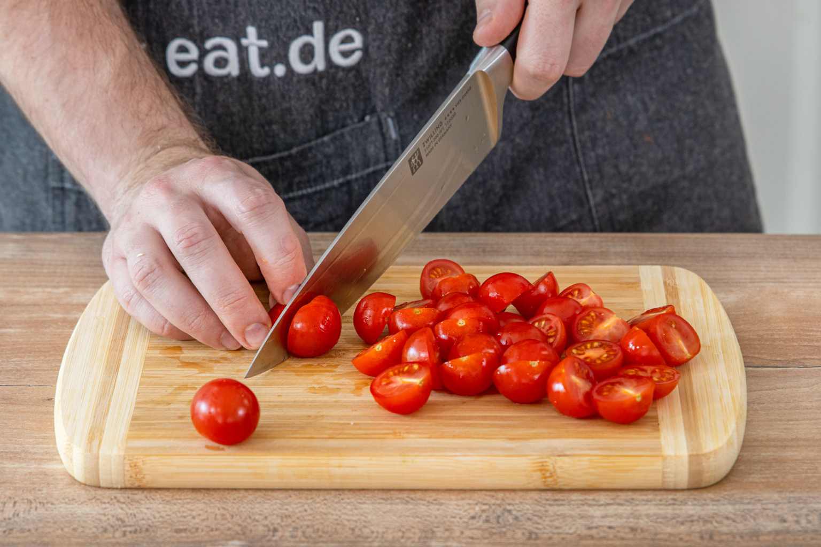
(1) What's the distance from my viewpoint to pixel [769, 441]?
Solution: I'd estimate 21.9 in.
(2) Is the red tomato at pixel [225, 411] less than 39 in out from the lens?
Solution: yes
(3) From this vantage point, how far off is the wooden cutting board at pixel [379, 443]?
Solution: Roughly 21.3 in.
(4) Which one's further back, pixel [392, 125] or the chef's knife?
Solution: It would be pixel [392, 125].
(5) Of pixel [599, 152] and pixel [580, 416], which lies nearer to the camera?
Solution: Closer: pixel [580, 416]
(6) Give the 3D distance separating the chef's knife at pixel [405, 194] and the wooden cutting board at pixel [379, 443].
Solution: It comes to 5.9 in.
